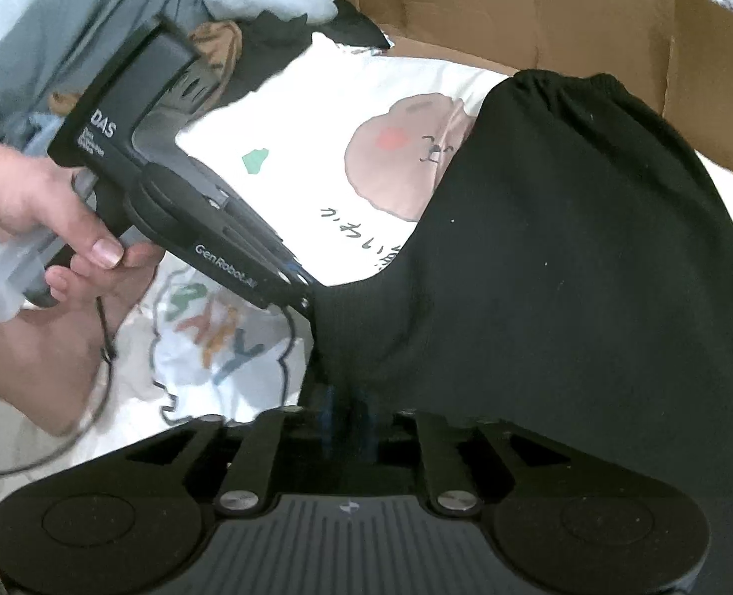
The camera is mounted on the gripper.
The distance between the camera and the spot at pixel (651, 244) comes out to 9 inches.
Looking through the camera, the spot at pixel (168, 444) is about 3 inches away.
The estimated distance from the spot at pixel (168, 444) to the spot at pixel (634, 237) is 12 inches.
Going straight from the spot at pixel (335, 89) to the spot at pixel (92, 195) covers 16 inches.
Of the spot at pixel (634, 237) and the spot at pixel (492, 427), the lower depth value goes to the spot at pixel (492, 427).
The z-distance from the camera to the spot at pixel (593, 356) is 8 inches.
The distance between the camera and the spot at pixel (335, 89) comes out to 19 inches.
